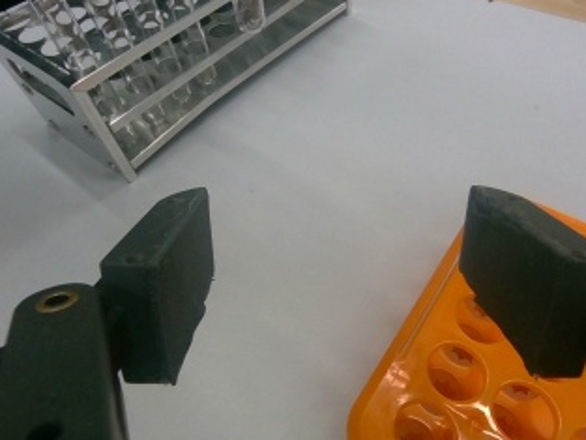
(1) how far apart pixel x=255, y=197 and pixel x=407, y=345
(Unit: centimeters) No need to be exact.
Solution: 14 centimetres
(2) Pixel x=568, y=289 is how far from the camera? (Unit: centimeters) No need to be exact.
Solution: 7 centimetres
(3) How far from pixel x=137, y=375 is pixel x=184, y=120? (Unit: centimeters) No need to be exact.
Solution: 22 centimetres
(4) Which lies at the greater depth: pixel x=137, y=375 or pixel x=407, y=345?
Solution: pixel x=407, y=345
